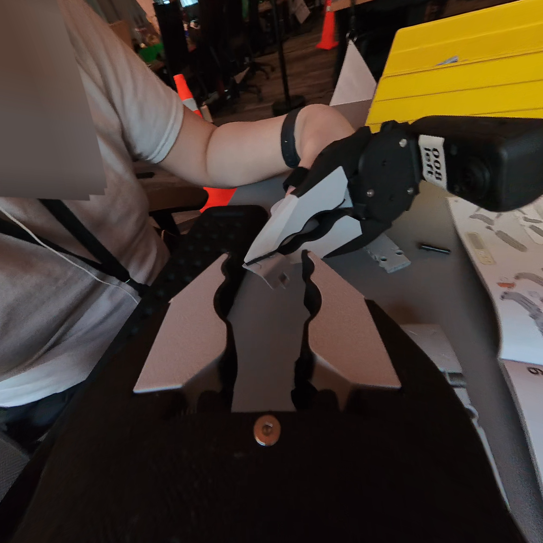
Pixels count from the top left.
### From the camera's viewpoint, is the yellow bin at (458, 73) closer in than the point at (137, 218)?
Yes.

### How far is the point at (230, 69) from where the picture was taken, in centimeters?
Its depth is about 287.1 cm.

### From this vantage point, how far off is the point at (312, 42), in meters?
It's roughly 4.367 m from the lens.

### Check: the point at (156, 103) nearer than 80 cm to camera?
Yes.

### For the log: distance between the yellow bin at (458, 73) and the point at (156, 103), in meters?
Somewhere around 0.355 m.

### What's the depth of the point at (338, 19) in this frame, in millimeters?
1317 mm from the camera.

